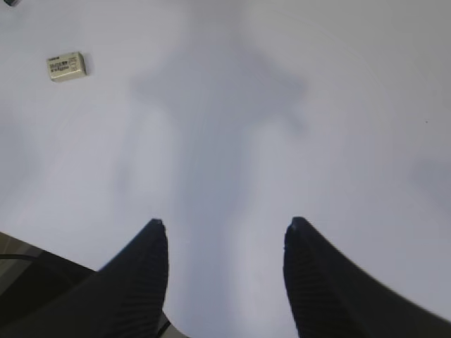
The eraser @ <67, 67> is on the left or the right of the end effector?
left
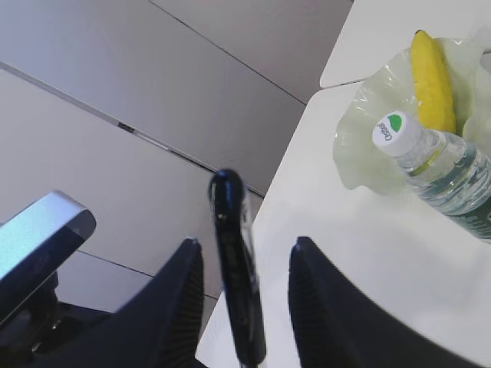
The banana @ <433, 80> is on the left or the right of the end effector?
right
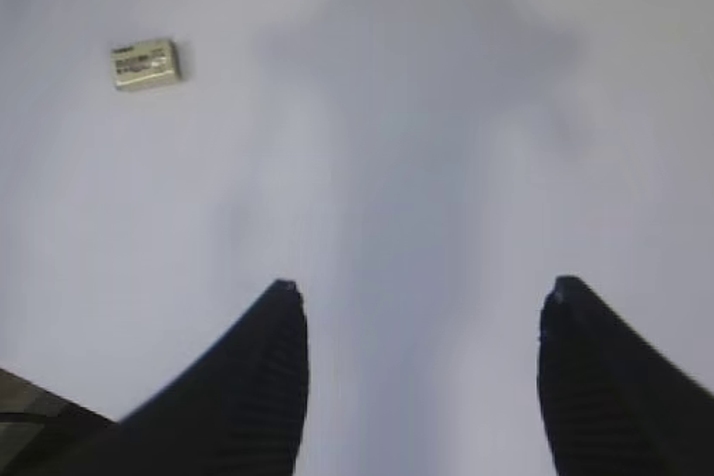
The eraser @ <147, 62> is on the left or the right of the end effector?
left
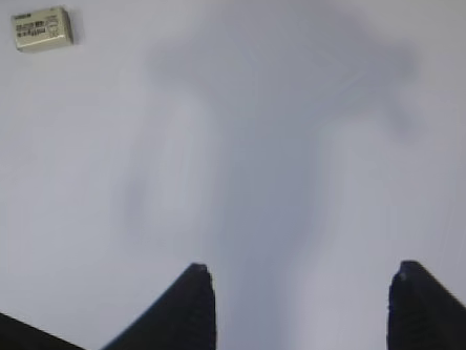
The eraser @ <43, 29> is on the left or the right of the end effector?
left
